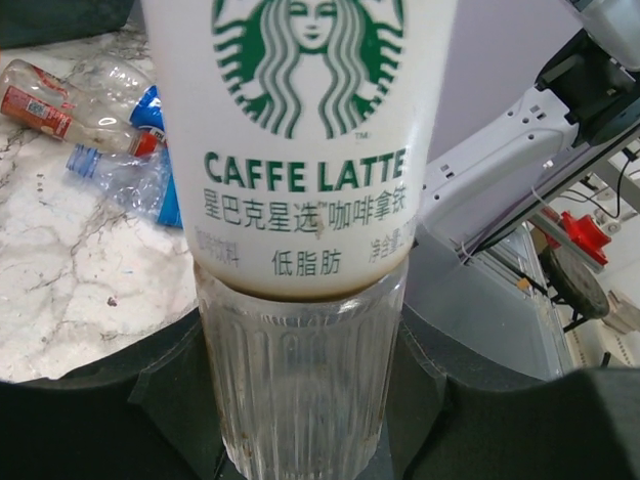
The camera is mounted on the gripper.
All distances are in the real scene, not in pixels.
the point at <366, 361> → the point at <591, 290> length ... 1804 mm
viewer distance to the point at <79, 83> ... 508 mm
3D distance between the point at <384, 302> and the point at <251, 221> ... 37 mm
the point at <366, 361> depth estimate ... 95 mm
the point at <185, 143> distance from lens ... 69 mm
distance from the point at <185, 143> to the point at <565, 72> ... 431 mm
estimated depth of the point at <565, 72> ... 382 mm
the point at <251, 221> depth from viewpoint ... 71 mm
